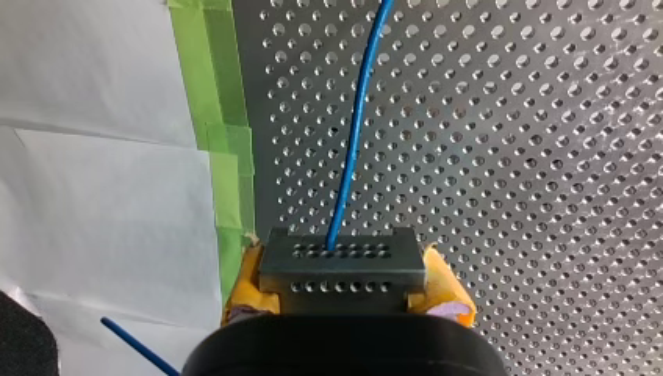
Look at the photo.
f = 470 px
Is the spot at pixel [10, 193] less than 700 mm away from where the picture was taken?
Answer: Yes.
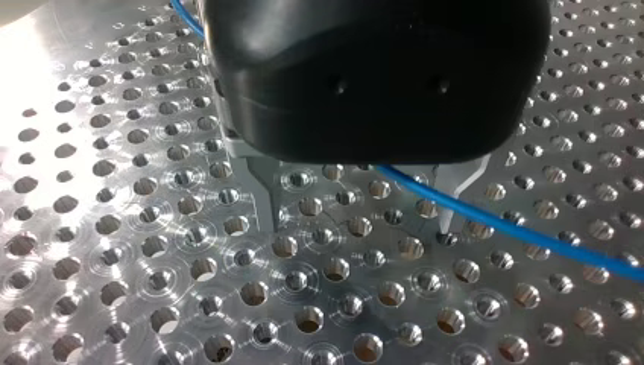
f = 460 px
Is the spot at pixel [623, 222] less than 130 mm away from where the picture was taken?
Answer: No.
